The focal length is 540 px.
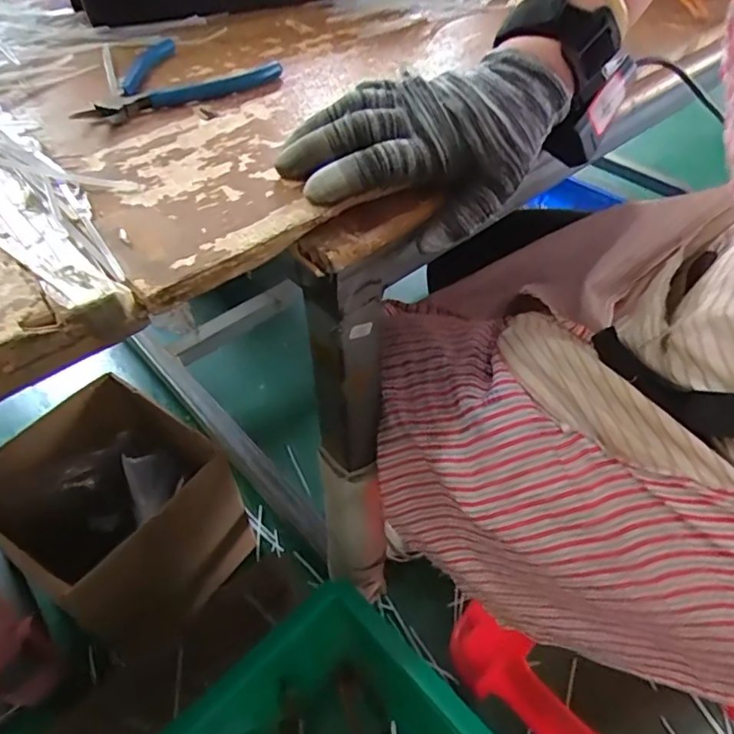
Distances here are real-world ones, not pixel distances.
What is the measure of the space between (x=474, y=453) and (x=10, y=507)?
2.065ft

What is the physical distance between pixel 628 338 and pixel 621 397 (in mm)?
77

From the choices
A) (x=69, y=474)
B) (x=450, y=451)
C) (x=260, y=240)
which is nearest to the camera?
(x=260, y=240)

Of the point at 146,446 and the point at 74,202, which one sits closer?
the point at 74,202

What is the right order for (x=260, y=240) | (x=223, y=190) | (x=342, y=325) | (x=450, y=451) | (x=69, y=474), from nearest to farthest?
(x=260, y=240), (x=223, y=190), (x=342, y=325), (x=450, y=451), (x=69, y=474)

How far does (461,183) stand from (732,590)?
0.28m

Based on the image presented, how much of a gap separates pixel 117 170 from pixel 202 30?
23.8 cm

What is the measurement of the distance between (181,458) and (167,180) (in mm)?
577

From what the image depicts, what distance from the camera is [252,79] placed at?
39.5 centimetres

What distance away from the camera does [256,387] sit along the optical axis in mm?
1162

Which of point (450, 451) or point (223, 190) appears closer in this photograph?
point (223, 190)

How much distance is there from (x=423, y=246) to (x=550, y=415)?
14.5cm

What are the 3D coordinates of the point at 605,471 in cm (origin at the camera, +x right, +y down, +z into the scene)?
(15.2, 6.6, 34.6)

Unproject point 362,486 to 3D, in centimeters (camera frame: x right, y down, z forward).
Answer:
(-0.4, 10.8, 49.0)

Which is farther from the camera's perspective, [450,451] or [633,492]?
[450,451]

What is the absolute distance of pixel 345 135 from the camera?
300 mm

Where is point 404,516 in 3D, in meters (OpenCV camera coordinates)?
(0.031, 0.126, 0.457)

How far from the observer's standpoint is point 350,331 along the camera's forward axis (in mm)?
359

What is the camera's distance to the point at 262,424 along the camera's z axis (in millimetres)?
1133

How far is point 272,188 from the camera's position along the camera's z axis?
0.31 metres

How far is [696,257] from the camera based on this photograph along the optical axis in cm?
41.3

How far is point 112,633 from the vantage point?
70.6 cm

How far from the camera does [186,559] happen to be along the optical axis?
74.6 centimetres
